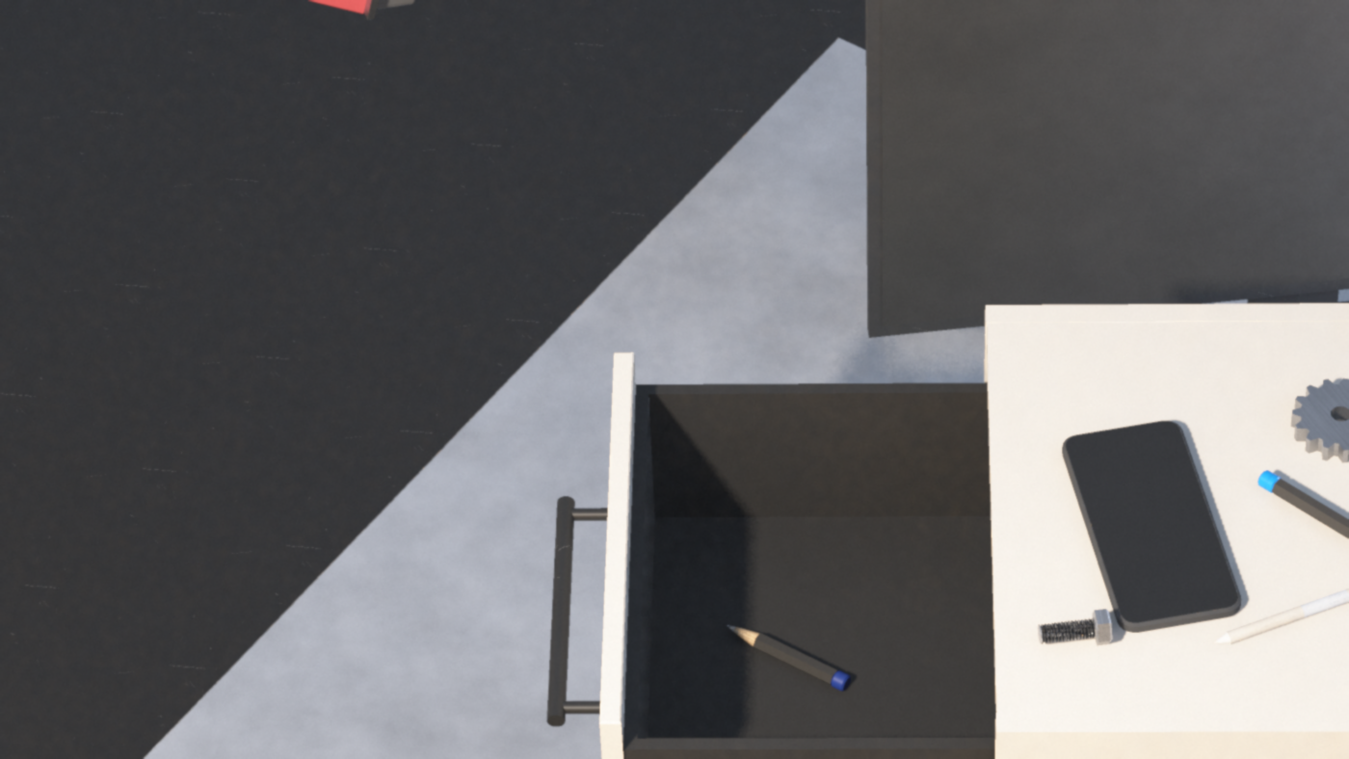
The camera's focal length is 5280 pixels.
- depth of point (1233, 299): 345 cm
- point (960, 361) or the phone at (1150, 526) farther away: point (960, 361)
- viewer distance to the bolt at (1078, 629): 297 cm
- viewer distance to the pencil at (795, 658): 317 cm
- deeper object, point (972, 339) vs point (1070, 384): point (972, 339)
